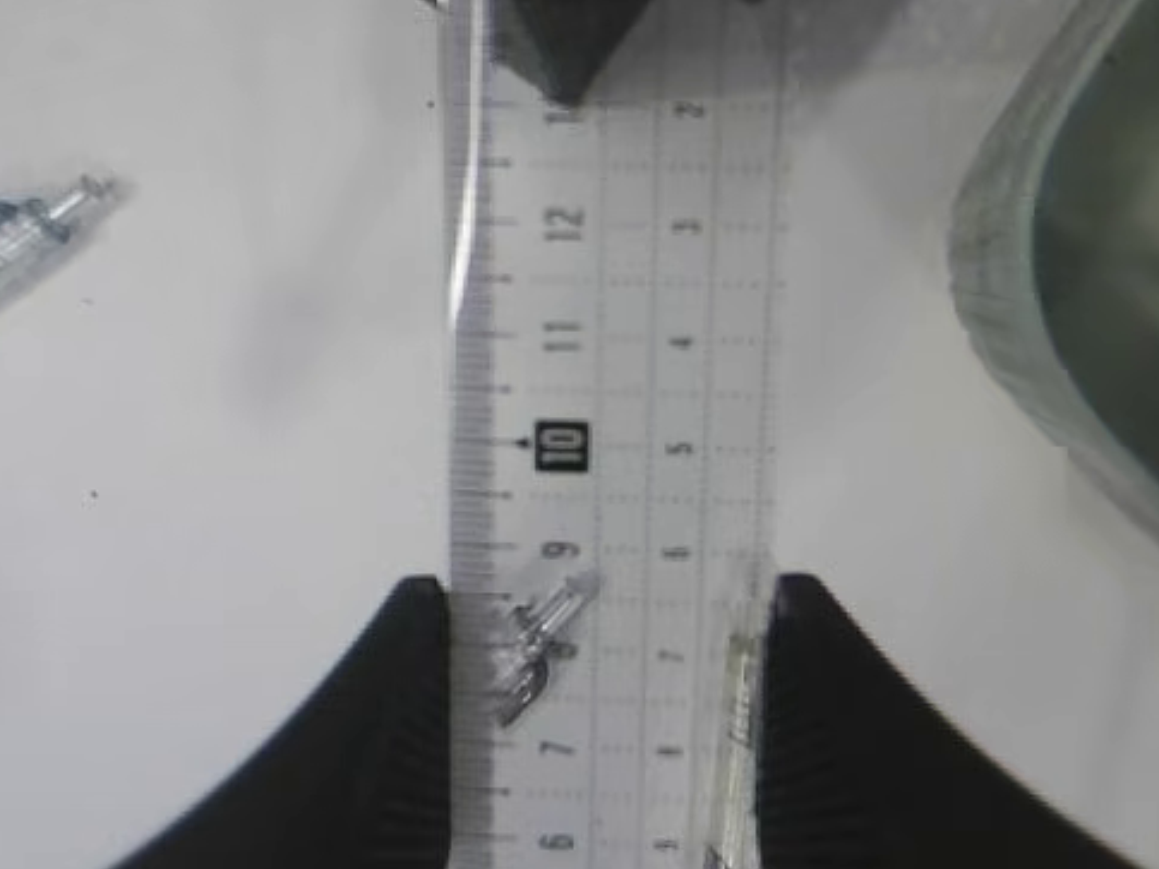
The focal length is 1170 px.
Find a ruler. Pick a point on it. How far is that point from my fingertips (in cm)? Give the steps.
Where the fingertips would meet: pixel (599, 609), depth ~ 12.1 cm
Ruler: pixel (615, 226), depth ~ 10.9 cm
Forward = object depth - fingertip depth = 10.9 - 12.1 = -1.2 cm
Right of the fingertips ~ 0.2 cm
Down from the fingertips ~ -3.8 cm
Total distance = sqrt(forward**2 + right**2 + down**2) = sqrt((-1.2)**2 + 0.2**2 + (-3.8)**2) = 4.0 cm
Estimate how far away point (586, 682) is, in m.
0.117
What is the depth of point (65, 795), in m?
0.253
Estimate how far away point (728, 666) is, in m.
0.118
